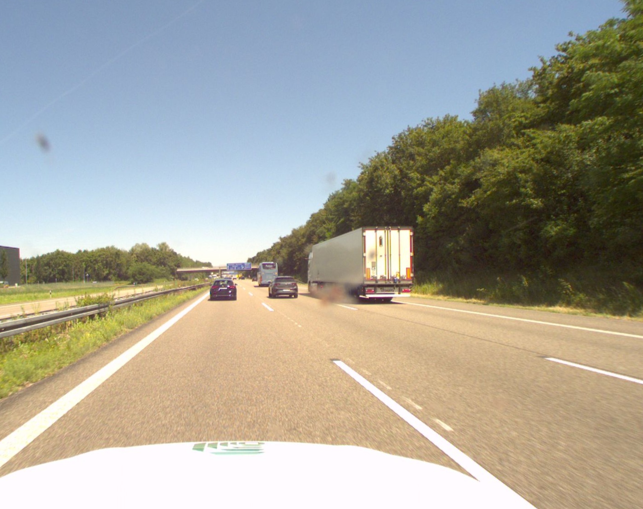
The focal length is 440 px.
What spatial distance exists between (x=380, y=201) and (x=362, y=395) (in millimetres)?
44357

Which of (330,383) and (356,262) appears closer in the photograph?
(330,383)

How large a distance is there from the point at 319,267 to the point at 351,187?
34500mm

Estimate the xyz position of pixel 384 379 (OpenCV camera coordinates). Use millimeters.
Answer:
(904, 1806, 6786)

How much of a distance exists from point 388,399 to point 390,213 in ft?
150

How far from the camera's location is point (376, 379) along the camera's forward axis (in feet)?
22.0

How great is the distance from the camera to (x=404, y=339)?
428 inches

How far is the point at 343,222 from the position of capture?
220ft

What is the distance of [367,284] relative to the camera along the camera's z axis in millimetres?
23469

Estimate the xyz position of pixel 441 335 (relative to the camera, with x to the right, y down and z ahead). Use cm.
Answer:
(289, 197, 1180)

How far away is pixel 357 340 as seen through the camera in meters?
10.6

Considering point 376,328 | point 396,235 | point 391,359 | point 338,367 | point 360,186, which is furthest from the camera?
point 360,186

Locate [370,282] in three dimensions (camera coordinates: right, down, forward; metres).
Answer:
(2.36, 1.38, 22.95)

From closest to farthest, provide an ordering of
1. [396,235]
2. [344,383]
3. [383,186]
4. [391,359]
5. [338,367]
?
[344,383] → [338,367] → [391,359] → [396,235] → [383,186]

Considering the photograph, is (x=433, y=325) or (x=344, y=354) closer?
(x=344, y=354)

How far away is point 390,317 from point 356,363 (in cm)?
873

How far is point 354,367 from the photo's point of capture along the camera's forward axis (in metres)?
7.48

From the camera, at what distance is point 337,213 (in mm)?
69728

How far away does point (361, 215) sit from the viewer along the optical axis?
5888cm

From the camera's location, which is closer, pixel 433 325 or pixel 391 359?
pixel 391 359

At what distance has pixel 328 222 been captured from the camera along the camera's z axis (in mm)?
82025

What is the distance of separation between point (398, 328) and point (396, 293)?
12935 mm

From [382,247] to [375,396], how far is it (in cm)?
1765
